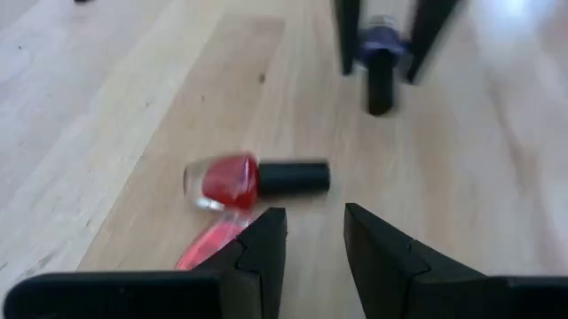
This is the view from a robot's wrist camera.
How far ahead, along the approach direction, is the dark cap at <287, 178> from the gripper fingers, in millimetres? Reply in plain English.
The axial distance from the jaws to the dark cap at <287, 178> is 21 mm.
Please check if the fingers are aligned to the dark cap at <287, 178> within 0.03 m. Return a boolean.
True
